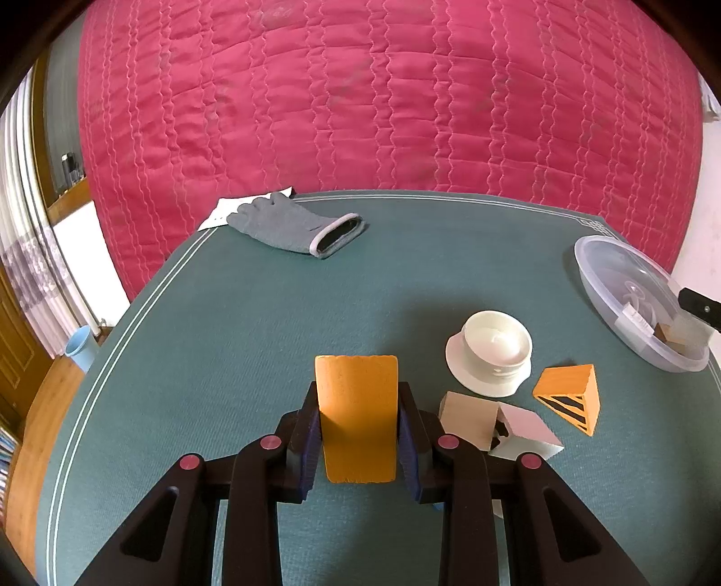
### Range to the surface at (155, 479)?
approx. 11.5 cm

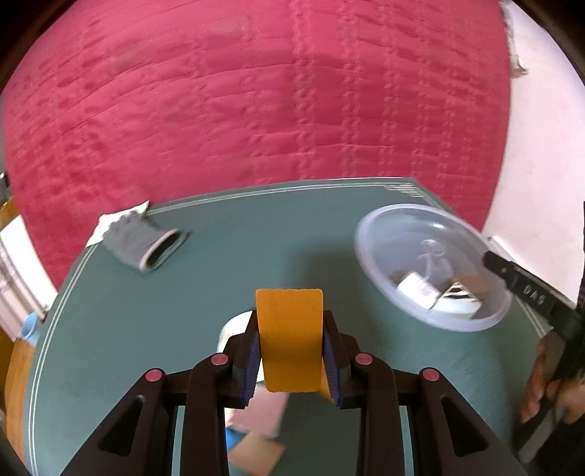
### Range to the surface at (280, 353)?
approx. 9.7 cm

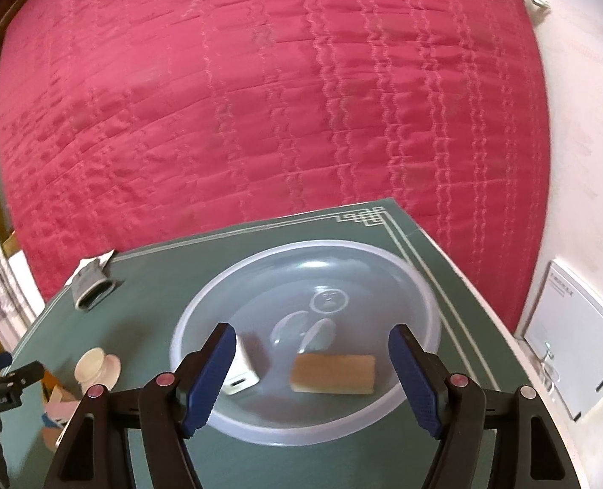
### Range to the surface at (208, 106)?
approx. 40.7 cm

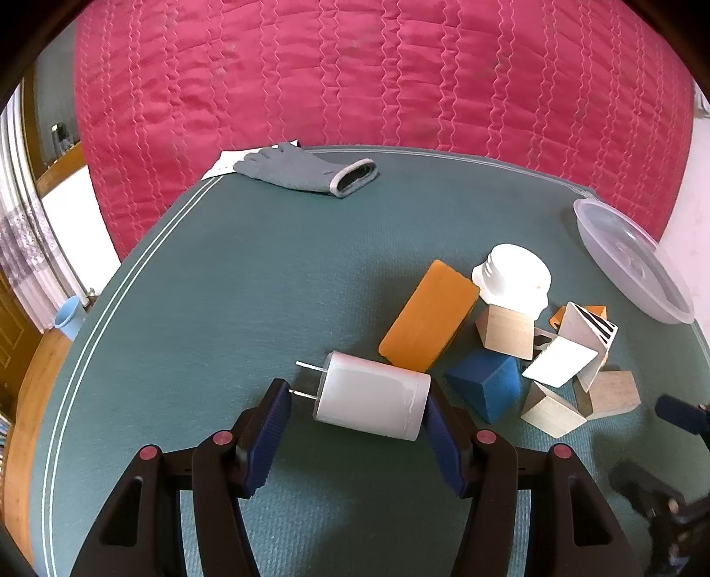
### Range to the surface at (252, 477)?
approx. 6.3 cm

